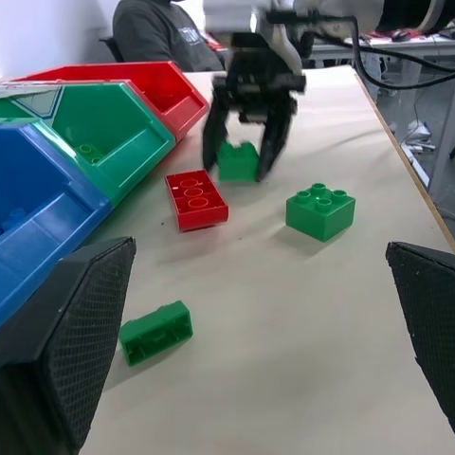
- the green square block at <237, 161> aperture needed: 0.031m
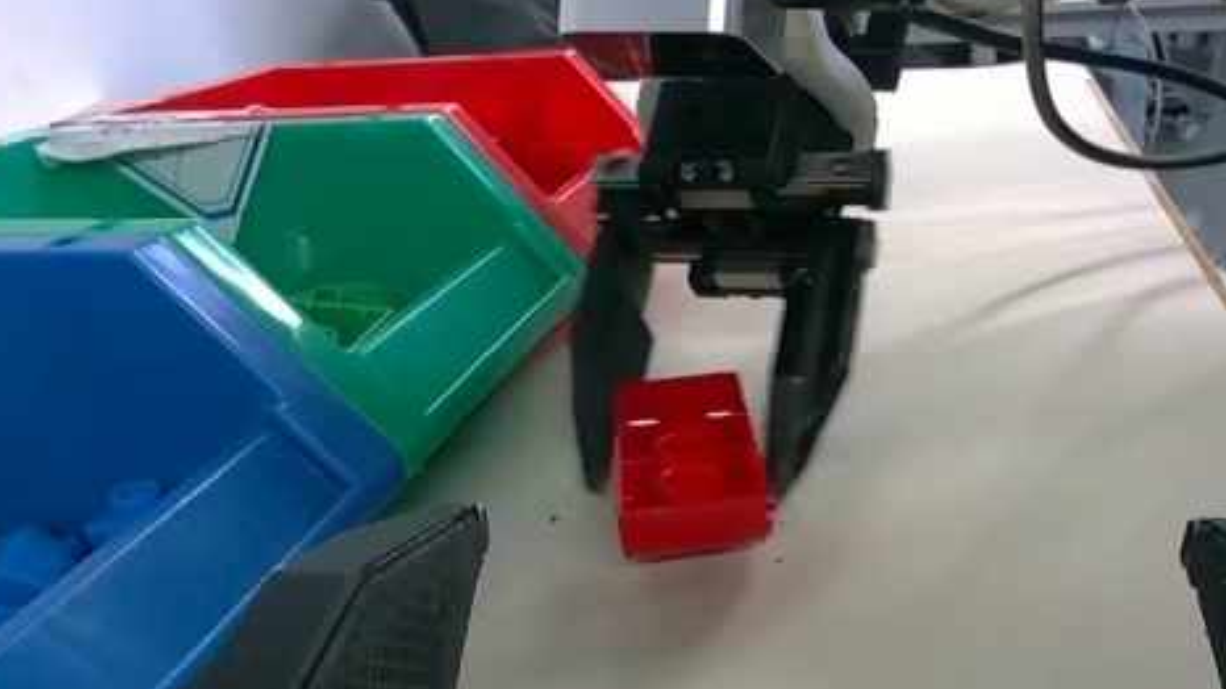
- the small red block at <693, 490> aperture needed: 0.032m
